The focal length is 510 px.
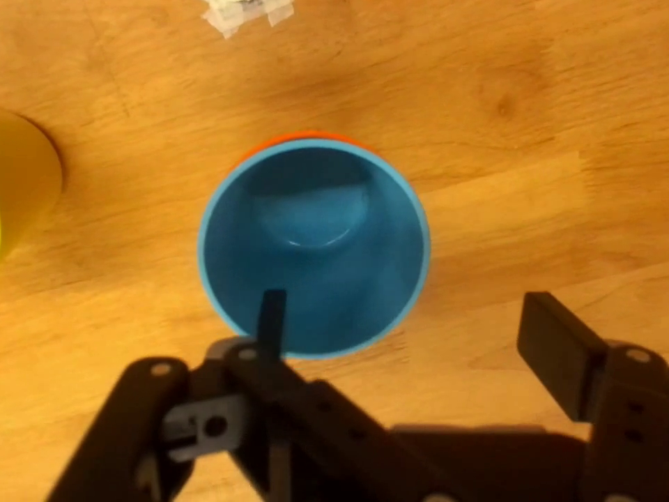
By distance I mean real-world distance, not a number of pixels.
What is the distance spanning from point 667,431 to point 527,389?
0.245 m

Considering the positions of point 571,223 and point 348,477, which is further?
point 571,223

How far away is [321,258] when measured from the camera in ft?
0.832

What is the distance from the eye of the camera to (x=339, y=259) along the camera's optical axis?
0.806ft

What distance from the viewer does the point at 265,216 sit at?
0.254 meters

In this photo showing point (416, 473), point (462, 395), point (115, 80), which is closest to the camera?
point (416, 473)

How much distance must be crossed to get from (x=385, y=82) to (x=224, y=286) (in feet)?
0.441

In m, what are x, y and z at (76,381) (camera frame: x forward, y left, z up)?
(0.301, 0.156, -0.079)

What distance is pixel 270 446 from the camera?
9.9 cm

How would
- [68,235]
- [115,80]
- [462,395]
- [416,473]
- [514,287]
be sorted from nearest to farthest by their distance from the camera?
[416,473] → [115,80] → [68,235] → [514,287] → [462,395]

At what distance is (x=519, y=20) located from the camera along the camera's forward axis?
0.809 ft

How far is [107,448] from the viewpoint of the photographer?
0.282 feet

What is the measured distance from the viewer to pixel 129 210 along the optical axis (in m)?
0.266

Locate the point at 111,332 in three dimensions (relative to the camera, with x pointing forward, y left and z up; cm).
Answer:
(29.0, 13.0, -4.7)

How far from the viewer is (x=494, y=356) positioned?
31.2 centimetres

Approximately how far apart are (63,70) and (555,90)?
24.0 centimetres

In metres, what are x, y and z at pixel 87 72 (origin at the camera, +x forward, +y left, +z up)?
(0.241, 0.119, 0.086)

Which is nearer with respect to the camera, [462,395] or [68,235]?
[68,235]

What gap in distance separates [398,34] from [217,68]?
8.8 centimetres

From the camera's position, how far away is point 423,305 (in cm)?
29.7

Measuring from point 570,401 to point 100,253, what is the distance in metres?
0.237

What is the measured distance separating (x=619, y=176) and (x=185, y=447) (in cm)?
25.9

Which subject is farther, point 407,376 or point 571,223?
point 407,376
